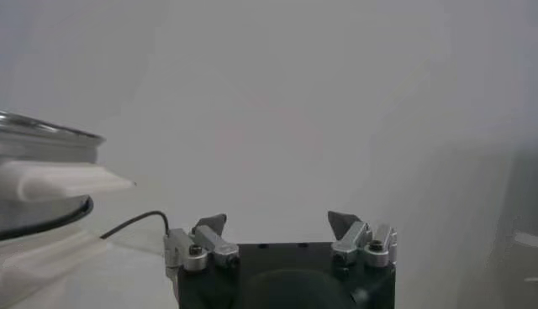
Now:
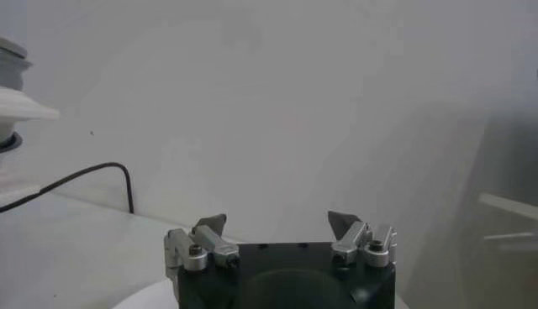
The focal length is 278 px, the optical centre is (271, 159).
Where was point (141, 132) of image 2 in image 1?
[179, 180]
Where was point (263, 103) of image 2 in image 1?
[290, 151]
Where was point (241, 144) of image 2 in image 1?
[271, 190]
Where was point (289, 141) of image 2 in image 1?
[316, 185]
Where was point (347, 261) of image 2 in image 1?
on the gripper
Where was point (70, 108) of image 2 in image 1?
[118, 161]
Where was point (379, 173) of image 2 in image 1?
[406, 213]
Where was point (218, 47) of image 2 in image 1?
[248, 102]
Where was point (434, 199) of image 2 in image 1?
[465, 239]
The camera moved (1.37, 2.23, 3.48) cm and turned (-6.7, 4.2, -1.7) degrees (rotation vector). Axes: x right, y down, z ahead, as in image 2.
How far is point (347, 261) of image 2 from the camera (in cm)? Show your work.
In image 1: it moves with the camera, so can't triangulate
Estimated depth ~ 14.7 cm
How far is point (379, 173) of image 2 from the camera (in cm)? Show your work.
In image 1: (406, 213)
Lens distortion: small
Corrected for the turn = (406, 213) rotated by (6.7, -4.2, 1.7) degrees = (379, 182)
Shift in y = 182 - 173 = 9 px, too small to triangulate
Estimated depth ~ 54.0 cm
